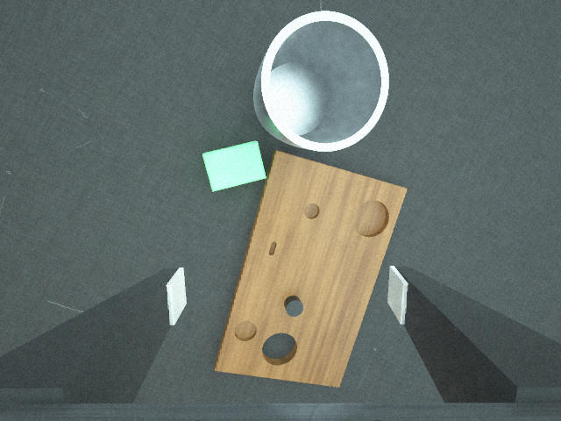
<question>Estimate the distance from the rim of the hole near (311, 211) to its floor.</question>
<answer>roughly 0.4 cm</answer>
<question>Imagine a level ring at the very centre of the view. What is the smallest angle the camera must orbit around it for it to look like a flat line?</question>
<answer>roughly 74 deg</answer>
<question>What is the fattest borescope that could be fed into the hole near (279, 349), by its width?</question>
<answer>roughly 2.9 cm</answer>
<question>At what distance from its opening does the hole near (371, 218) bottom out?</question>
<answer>roughly 0.6 cm</answer>
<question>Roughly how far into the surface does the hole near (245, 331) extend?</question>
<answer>roughly 0.4 cm</answer>
